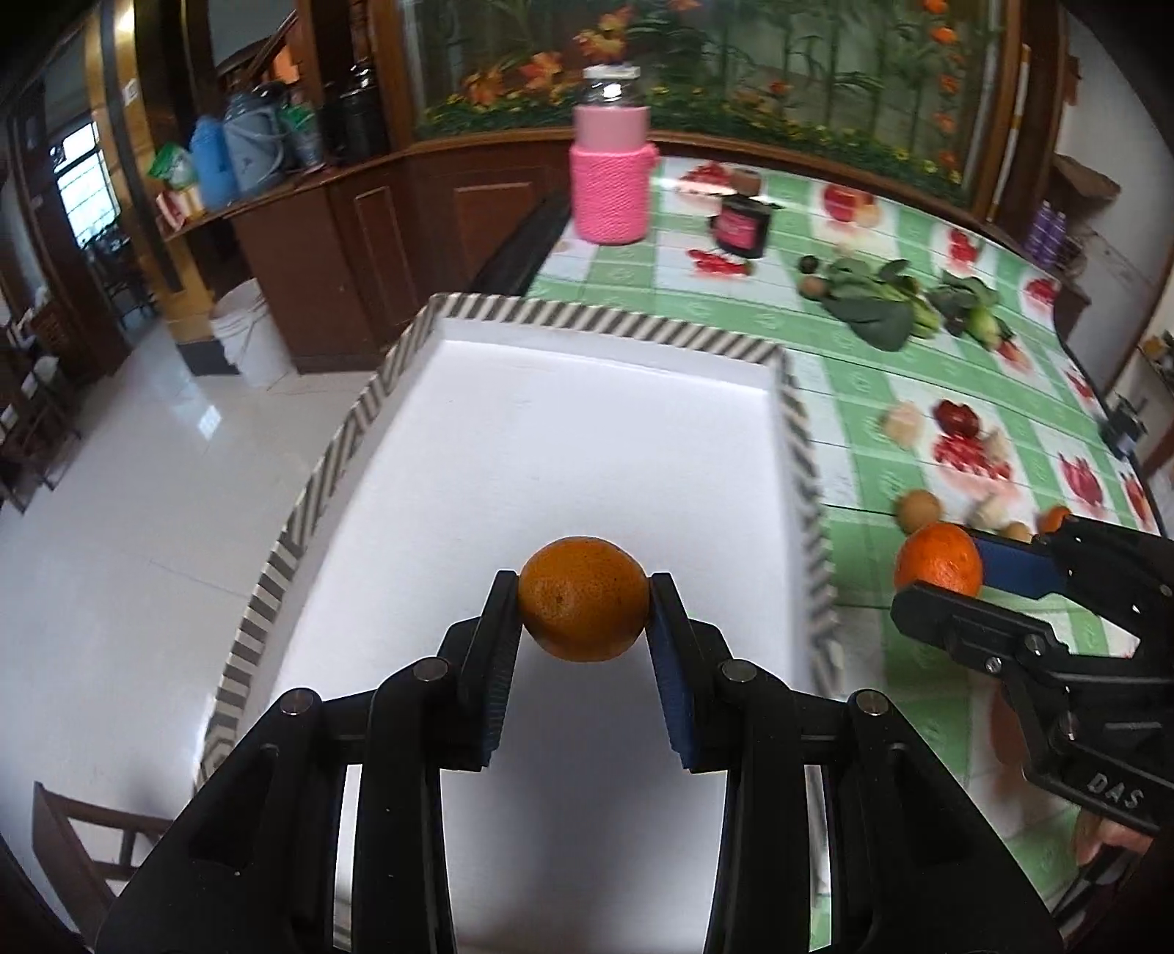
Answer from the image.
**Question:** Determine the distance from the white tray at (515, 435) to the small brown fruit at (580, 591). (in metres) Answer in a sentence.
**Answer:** Going straight from the white tray at (515, 435) to the small brown fruit at (580, 591) covers 0.151 metres.

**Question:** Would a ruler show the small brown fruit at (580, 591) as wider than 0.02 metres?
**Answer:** Yes

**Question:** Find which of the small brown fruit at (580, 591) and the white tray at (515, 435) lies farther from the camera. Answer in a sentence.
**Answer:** Between the small brown fruit at (580, 591) and the white tray at (515, 435), the greater distance from the camera belongs to the white tray.

